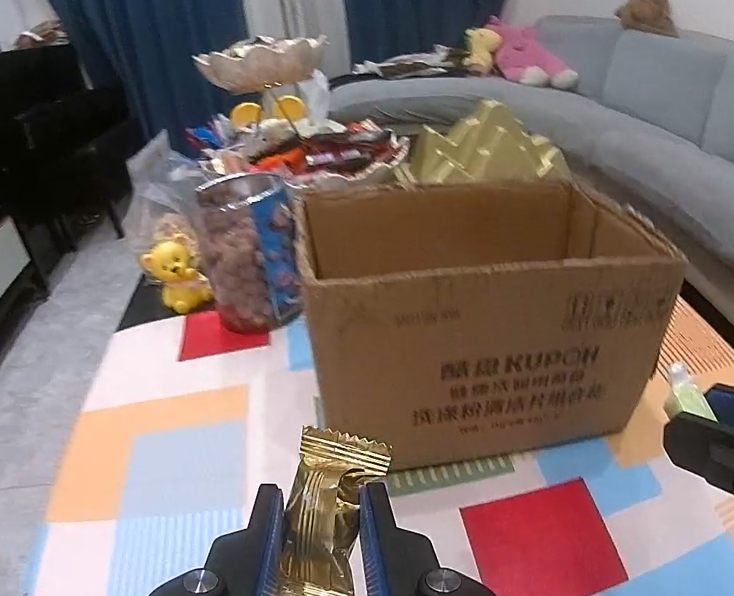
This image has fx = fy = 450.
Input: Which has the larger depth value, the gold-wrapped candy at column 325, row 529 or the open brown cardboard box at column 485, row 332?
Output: The open brown cardboard box
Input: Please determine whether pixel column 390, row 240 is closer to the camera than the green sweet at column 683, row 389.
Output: No
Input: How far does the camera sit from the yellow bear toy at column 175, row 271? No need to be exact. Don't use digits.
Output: Eighteen inches
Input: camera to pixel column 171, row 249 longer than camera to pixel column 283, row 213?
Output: Yes
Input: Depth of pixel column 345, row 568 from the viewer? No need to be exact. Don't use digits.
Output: Four inches
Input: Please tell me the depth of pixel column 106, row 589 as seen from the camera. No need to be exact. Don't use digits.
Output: Eight inches
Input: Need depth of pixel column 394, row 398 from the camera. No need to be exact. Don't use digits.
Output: Nine inches
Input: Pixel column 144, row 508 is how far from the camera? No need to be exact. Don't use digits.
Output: Ten inches
